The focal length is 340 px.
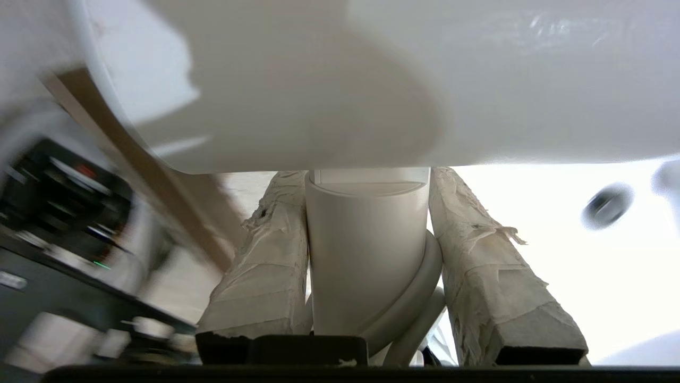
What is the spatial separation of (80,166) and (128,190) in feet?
0.38

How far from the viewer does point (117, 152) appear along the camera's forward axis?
632 mm

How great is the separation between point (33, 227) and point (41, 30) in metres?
0.52

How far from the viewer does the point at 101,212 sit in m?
0.91

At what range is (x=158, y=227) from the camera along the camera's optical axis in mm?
925

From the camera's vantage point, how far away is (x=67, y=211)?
0.89m

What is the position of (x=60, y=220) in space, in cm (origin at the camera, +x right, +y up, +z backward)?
(-73.3, -7.3, -89.7)

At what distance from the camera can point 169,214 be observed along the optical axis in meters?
0.70

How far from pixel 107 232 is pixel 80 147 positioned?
10.03 inches

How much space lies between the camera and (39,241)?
90.5 cm

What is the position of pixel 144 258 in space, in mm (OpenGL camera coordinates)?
(-546, -184, -956)

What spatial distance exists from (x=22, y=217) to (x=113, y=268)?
0.24 metres

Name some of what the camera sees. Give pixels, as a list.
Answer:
- hair dryer (367, 256)

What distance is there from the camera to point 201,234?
2.523ft

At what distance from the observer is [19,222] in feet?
2.88
